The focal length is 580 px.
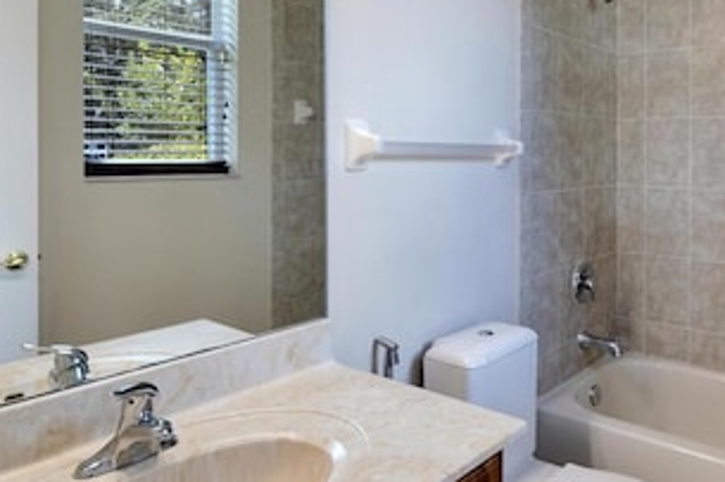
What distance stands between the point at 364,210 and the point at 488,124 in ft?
1.86

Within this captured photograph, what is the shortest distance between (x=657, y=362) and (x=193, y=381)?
6.25 ft

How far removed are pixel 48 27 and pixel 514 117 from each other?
4.30 ft

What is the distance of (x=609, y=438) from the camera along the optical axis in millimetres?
1879

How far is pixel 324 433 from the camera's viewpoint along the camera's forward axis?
1106 millimetres

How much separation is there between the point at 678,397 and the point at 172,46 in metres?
2.22

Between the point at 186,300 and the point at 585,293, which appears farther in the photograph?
the point at 585,293

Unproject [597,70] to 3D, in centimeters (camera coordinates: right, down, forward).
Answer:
(100, -73, 226)

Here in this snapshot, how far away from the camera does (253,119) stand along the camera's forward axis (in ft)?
4.37

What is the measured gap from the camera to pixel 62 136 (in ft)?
3.65

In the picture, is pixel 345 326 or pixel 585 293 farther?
pixel 585 293

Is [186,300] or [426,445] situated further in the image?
[186,300]

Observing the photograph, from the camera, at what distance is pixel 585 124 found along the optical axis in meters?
2.23

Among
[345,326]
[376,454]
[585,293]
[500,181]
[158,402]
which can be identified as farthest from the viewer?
[585,293]

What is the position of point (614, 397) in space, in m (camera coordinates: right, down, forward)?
(1.07, 0.66, 2.35)

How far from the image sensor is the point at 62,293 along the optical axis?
3.77 ft

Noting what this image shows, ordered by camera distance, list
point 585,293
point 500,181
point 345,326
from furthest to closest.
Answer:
1. point 585,293
2. point 500,181
3. point 345,326

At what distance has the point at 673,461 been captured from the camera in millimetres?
1719

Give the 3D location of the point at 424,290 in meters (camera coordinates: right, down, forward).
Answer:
(0.19, 0.14, 1.70)

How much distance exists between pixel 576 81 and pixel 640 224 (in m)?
0.72

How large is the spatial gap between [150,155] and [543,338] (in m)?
1.47

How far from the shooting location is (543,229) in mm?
2069

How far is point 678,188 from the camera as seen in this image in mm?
2227
